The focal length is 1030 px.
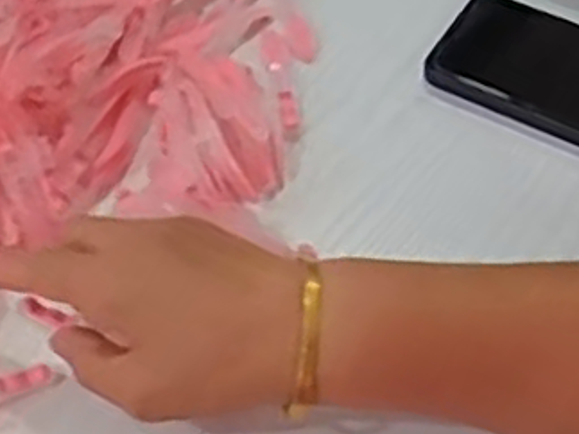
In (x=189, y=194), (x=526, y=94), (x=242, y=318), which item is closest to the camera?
(x=242, y=318)

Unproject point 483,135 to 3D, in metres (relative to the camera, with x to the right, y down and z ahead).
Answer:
(0.102, -0.043, 0.536)

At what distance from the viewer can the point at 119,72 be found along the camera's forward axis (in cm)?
52.5

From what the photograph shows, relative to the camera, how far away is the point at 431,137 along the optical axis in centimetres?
53.5

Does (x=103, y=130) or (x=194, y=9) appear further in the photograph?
(x=194, y=9)

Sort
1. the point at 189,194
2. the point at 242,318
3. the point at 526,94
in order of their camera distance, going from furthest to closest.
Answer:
1. the point at 526,94
2. the point at 189,194
3. the point at 242,318

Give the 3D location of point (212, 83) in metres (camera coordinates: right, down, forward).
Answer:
(-0.040, -0.069, 0.530)

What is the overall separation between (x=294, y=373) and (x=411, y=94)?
0.704 feet

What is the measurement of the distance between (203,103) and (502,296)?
200 mm

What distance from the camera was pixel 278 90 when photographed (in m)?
0.547

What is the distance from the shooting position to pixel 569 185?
517mm

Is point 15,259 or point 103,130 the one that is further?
point 103,130

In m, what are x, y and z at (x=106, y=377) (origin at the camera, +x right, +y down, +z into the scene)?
(-0.070, 0.061, 0.400)

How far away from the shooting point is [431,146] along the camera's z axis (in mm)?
533

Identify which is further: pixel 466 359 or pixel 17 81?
pixel 17 81

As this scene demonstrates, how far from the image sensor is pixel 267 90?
0.543m

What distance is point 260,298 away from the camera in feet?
1.275

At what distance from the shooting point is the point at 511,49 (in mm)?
553

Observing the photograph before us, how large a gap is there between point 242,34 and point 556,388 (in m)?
0.284

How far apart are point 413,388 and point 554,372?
0.175 feet

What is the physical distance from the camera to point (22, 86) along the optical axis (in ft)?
1.605

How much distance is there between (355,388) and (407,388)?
0.020 meters

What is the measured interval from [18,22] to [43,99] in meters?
0.043
